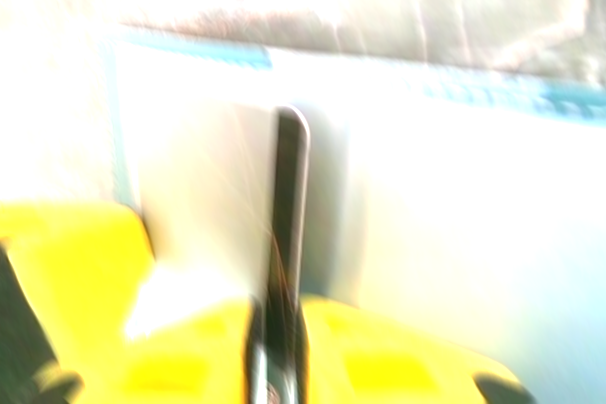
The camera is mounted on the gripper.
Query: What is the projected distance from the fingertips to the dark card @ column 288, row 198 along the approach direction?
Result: ~1.0 cm.
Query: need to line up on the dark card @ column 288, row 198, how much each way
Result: 0.2 cm to the right, 2.1 cm up.
